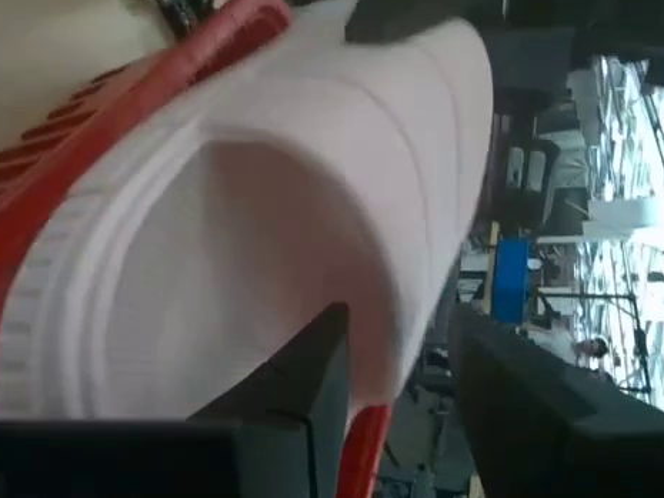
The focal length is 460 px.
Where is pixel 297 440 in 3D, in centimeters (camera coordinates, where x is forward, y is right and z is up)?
(6.4, -0.5, -2.6)

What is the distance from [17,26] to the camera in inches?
15.51

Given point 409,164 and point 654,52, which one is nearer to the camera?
point 409,164

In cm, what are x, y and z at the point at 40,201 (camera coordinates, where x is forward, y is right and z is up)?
(21.8, -13.6, 2.2)

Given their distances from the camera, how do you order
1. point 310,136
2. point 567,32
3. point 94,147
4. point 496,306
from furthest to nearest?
point 496,306 → point 94,147 → point 567,32 → point 310,136

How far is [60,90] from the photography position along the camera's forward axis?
0.427m

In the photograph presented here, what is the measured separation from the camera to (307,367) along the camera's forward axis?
0.071 meters

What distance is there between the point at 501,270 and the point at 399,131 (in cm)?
383.9

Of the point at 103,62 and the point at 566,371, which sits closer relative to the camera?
the point at 566,371

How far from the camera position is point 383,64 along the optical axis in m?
0.115

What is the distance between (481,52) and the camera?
141 mm

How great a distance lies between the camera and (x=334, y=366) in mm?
81

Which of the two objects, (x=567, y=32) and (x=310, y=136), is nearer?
(x=310, y=136)

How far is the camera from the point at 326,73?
0.366 feet

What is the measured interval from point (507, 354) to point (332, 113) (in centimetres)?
6.1

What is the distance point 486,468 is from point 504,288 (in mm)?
3779

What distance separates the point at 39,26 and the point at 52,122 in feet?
0.363

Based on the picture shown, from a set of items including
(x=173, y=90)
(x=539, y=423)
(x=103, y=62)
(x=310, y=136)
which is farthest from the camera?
(x=103, y=62)

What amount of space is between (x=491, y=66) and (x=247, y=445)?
153 mm

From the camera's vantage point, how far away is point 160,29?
0.536 m

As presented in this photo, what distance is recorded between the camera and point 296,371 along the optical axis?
6.8 centimetres

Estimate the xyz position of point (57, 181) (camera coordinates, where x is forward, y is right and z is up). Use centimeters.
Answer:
(22.6, -13.3, 3.3)

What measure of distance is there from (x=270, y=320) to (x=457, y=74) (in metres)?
0.088
